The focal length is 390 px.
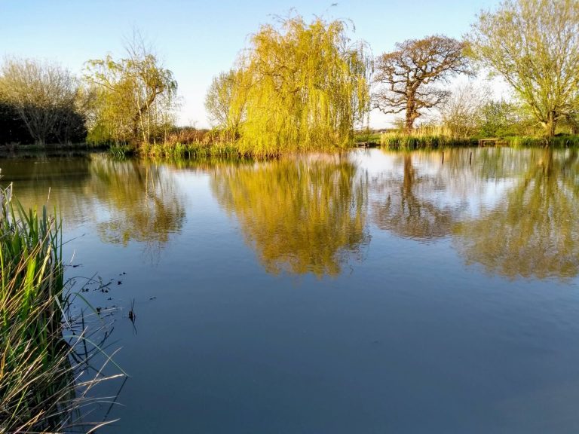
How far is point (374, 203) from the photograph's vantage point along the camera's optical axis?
833cm

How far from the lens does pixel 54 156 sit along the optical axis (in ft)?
87.0

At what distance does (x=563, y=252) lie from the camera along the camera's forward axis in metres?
4.88

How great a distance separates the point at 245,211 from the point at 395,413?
5.93 m

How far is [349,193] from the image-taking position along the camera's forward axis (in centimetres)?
963

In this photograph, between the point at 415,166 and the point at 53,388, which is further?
the point at 415,166

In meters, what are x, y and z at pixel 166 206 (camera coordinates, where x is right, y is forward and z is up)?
(-2.75, 8.61, 0.23)

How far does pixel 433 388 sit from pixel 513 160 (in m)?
17.8

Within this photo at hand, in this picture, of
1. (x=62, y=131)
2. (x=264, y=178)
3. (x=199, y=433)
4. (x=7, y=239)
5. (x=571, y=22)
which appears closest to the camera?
(x=199, y=433)

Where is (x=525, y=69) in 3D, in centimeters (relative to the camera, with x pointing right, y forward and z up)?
(1525, 2498, 954)

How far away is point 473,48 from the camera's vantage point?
2669cm

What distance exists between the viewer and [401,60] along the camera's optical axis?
3378cm

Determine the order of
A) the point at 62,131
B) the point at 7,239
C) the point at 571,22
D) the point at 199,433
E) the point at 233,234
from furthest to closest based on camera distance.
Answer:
1. the point at 62,131
2. the point at 571,22
3. the point at 233,234
4. the point at 7,239
5. the point at 199,433

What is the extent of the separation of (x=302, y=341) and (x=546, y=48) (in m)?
28.6

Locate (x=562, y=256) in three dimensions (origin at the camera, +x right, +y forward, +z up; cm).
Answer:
(334, 473, -49)

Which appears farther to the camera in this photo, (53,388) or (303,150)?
(303,150)

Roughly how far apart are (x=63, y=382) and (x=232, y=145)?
21.0 meters

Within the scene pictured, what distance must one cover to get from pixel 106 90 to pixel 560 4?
2907 centimetres

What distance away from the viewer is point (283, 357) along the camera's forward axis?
285 centimetres

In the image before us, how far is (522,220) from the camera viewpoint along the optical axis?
6492 mm

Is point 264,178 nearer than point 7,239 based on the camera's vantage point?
No

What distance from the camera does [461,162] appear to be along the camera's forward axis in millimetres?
17031

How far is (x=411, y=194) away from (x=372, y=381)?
7.40m
